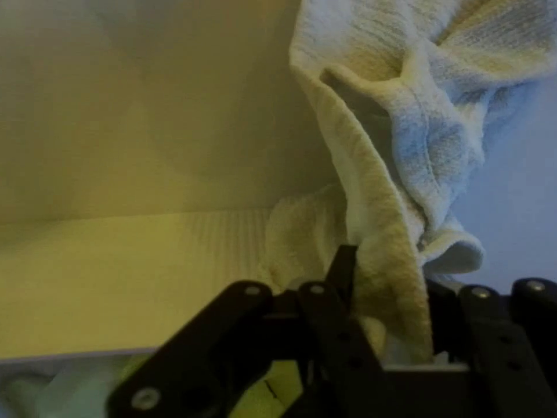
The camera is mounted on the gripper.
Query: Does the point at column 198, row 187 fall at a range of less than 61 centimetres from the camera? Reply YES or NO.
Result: YES
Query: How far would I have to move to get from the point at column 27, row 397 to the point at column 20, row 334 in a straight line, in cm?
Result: ~24.4 centimetres
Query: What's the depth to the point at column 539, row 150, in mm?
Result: ~339 millimetres
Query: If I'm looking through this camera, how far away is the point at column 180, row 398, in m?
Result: ~0.085 metres
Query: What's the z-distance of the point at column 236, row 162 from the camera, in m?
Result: ~0.327 metres
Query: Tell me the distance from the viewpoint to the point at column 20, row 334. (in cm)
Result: ~20.8 centimetres
